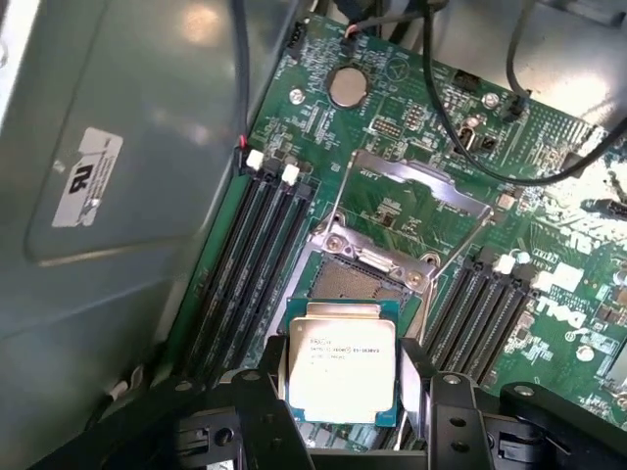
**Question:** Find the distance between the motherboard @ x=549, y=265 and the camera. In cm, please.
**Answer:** Its depth is about 20.2 cm.

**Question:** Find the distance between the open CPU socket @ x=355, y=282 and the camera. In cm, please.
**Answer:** Its depth is about 21.1 cm.

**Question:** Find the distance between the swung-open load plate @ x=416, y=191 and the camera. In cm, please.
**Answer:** Its depth is about 20.8 cm.

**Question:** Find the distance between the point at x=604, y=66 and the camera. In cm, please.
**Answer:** Its depth is about 20.3 cm.

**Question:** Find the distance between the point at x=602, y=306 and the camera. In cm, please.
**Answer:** Its depth is about 20.0 cm.

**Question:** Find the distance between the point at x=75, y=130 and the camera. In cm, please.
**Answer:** Its depth is about 10.0 cm.

